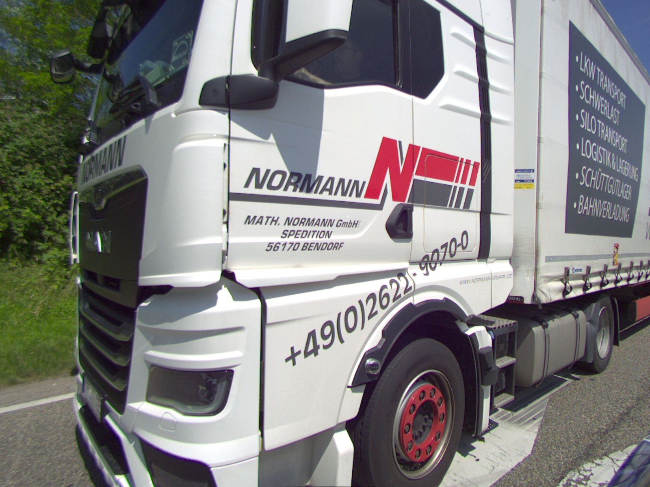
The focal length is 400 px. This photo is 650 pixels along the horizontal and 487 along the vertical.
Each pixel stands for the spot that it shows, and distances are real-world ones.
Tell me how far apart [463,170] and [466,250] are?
51cm

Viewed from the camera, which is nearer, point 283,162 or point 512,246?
point 283,162

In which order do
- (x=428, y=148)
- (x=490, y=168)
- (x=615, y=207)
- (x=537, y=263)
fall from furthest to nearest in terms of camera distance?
(x=615, y=207) → (x=537, y=263) → (x=490, y=168) → (x=428, y=148)

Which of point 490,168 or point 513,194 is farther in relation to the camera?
point 513,194

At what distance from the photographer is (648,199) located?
5441 mm

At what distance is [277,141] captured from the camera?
180 centimetres

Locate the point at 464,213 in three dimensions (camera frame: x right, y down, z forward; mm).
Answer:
(943, -196, 2715)

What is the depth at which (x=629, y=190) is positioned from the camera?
478 cm

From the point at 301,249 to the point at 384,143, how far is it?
2.05 ft

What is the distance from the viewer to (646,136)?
18.0ft

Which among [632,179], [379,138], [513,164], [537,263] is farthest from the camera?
[632,179]

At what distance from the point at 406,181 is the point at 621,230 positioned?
13.4 feet

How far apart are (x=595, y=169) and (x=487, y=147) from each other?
184cm

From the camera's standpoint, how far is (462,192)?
8.58 ft

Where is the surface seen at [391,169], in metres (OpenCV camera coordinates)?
(0.31, -0.33, 1.86)

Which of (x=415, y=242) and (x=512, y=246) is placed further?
(x=512, y=246)

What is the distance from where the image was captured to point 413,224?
6.61ft

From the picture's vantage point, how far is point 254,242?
1880 millimetres

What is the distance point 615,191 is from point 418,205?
3633 millimetres

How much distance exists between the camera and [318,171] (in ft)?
5.61

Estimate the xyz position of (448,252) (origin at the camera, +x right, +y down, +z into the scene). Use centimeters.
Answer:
(77, 5, 250)

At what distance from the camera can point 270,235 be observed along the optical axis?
1879mm

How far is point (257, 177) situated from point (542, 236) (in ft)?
8.60
